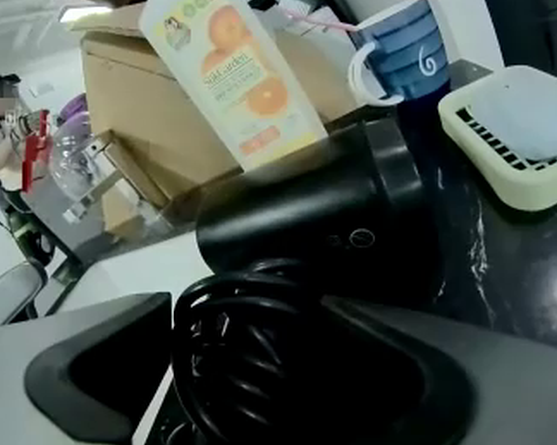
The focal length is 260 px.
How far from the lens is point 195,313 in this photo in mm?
92

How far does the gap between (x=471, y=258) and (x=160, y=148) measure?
0.409 metres

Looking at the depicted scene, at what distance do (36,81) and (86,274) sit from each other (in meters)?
2.803

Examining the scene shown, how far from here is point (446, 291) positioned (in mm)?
114

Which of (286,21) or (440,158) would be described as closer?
(440,158)

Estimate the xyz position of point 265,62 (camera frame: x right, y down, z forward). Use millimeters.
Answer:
(-9, -136, 195)

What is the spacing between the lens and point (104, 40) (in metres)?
0.226

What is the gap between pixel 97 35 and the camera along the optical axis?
8.54 inches

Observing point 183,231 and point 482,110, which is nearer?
point 482,110

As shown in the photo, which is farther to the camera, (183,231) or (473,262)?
(183,231)

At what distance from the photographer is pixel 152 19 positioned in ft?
0.549

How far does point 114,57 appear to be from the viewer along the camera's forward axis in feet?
0.809

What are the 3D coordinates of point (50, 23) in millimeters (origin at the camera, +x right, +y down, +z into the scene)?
(-2354, -1957, 1545)

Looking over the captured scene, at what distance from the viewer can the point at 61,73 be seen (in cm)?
194.2

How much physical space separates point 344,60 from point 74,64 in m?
3.171

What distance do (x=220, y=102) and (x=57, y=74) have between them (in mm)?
3213

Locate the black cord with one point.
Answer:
(238,390)

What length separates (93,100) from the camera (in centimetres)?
30.6
